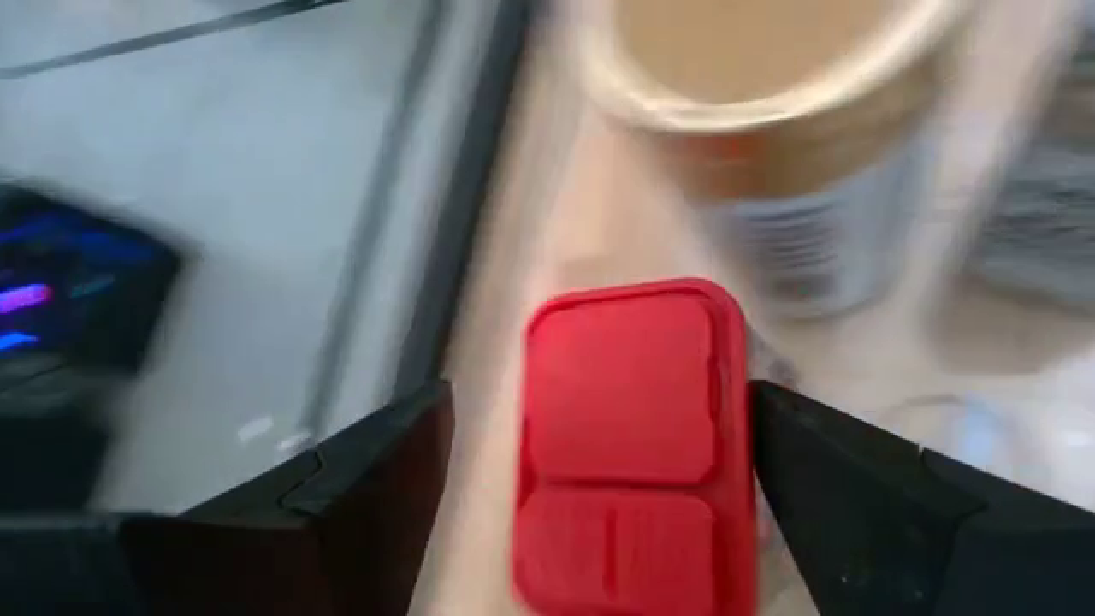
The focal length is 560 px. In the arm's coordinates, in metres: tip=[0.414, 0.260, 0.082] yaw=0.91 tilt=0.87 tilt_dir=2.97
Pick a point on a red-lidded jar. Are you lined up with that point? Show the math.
Red-lidded jar: pixel (633, 447)
Where the gripper would land if lowered straight down: (603, 409)
Error right in the image: about 0.012 m
Error up in the image: about -0.010 m
Image right, in the arm's axes = (cos(yaw), sin(yaw)) = (cos(0.91), sin(0.91)) = (0.614, 0.790)
Image up, in the arm's axes = (-sin(yaw), cos(yaw)) = (-0.790, 0.614)
Move = error right * image right + error up * image up = 0.012 * (0.614, 0.790) + (-0.010) * (-0.790, 0.614) = (0.015, 0.003) m
Target = tip + move = (0.414, 0.260) + (0.015, 0.003) = (0.429, 0.263) m
Distance to move = sqrt(0.015^2 + 0.003^2) = 0.015 m
Lined up (within 0.02 m)? 0.015 < 0.02, so yes
